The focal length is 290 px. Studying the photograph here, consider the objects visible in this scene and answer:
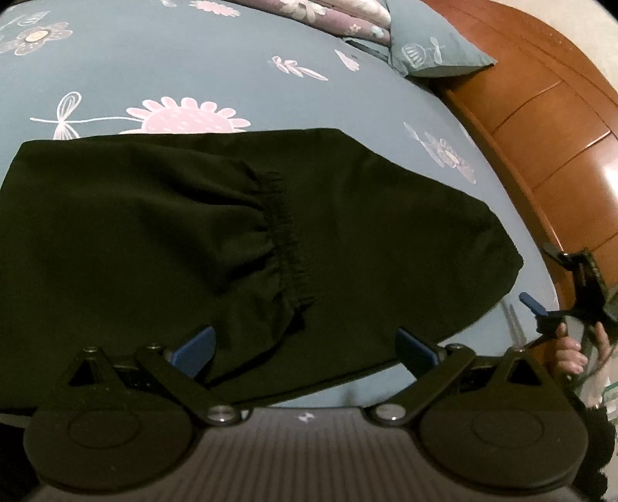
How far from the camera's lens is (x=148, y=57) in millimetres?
297

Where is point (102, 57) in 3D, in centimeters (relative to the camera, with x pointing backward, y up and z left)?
(-25.8, 29.7, 29.5)

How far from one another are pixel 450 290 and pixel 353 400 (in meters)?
0.186

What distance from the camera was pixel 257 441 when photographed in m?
0.053

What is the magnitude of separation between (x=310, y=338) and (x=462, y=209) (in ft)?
1.078

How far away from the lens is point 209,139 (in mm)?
246

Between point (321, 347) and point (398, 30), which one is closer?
point (321, 347)

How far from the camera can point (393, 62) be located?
844 mm

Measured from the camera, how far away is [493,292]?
1.124 feet

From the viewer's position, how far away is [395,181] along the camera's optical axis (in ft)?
1.139

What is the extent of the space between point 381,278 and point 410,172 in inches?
7.39

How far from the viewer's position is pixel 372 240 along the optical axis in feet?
0.943

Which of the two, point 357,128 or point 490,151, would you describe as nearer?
point 357,128

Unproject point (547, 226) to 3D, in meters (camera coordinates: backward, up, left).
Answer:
(-0.607, 0.100, -0.698)

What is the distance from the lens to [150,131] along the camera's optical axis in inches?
9.31

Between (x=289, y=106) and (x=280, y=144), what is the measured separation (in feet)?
0.435

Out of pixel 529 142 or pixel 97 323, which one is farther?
pixel 529 142

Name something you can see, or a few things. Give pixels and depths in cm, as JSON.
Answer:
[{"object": "cuff", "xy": [288, 239], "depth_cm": 20.9}, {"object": "bed", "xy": [116, 70], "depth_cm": 25.6}]
